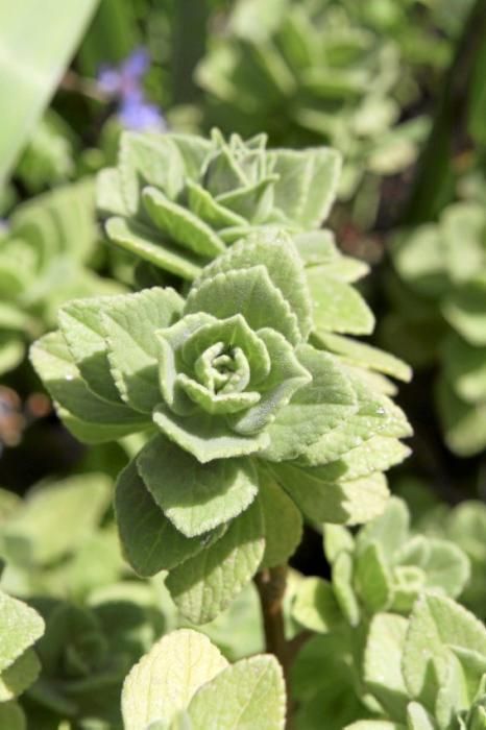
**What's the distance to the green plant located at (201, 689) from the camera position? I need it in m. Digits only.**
0.345

